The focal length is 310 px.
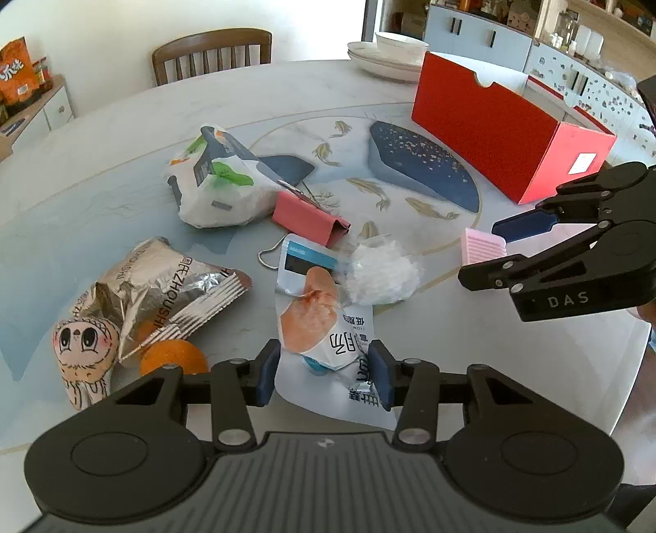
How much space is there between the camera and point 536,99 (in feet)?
1.31

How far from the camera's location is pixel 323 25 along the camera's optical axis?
1.02 m

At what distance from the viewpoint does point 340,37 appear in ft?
3.61

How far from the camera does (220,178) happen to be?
0.20 meters

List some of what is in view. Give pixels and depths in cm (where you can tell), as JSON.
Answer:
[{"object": "orange", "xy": [172, 356]}, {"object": "foil snack bag", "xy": [164, 287], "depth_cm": 14.9}]

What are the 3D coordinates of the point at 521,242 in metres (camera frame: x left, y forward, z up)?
(-0.188, 0.250, 0.029)

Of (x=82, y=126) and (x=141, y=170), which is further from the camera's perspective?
(x=82, y=126)

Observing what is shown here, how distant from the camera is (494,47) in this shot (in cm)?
149.2

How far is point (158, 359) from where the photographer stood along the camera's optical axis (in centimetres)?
13.0

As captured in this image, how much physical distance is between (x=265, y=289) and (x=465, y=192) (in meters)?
0.23

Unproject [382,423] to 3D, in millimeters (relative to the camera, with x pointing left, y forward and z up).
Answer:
(-27, 132, -71)

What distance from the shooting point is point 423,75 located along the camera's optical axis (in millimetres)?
334

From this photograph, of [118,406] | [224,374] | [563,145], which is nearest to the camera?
[118,406]

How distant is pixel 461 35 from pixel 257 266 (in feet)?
8.51

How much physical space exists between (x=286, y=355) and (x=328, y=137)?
275 millimetres

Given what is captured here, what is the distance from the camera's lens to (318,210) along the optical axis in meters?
0.21

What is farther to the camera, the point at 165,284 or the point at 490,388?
the point at 165,284

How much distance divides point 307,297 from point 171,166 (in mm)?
192
